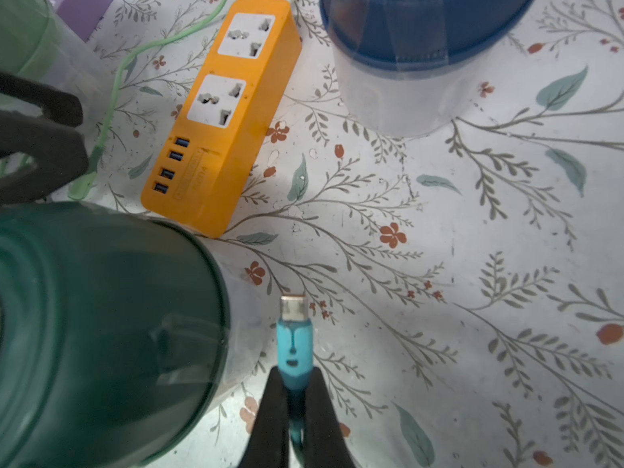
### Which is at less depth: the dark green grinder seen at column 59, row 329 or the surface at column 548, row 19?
the dark green grinder seen at column 59, row 329

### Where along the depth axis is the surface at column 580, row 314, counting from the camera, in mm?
~136 mm

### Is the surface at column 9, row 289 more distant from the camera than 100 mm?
no

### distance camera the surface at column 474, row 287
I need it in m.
~0.146 m

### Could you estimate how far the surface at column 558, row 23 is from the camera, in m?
~0.172 m

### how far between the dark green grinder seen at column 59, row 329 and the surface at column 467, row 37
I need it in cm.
~15.4 cm

